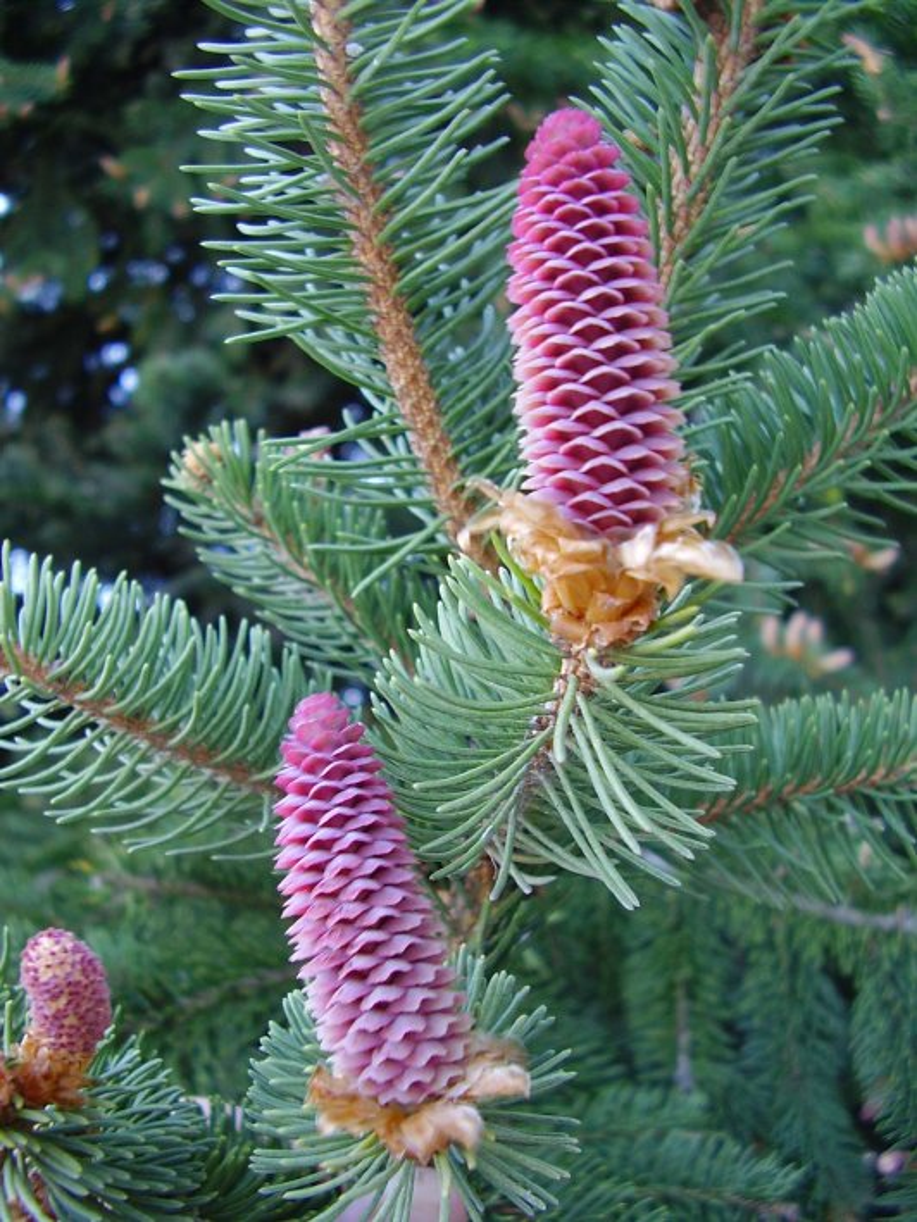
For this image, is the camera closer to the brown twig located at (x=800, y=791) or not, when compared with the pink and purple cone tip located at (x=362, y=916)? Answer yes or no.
No
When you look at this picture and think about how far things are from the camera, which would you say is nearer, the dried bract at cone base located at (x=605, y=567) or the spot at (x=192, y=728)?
The dried bract at cone base located at (x=605, y=567)
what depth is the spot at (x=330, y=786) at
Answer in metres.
0.191 metres
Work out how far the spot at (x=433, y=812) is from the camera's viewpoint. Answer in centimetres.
21.3 centimetres
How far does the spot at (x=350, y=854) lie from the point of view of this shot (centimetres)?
18.8 centimetres
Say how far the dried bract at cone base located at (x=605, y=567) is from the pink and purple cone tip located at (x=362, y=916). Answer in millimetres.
45 millimetres
